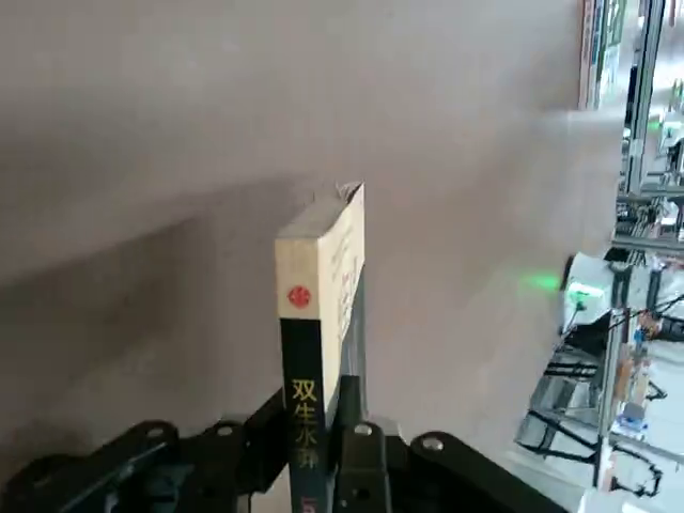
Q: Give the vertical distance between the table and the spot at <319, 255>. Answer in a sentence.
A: Measured up from the table, the spot at <319, 255> is at 19.3 cm.
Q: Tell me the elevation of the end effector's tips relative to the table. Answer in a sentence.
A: To bring its tips level with the table, the hand must descend 15.8 cm.
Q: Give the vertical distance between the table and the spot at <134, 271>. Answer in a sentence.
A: The spot at <134, 271> is 0.0 cm above the table.
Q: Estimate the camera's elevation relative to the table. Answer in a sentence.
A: The lens's height over the table is 25.6 cm.
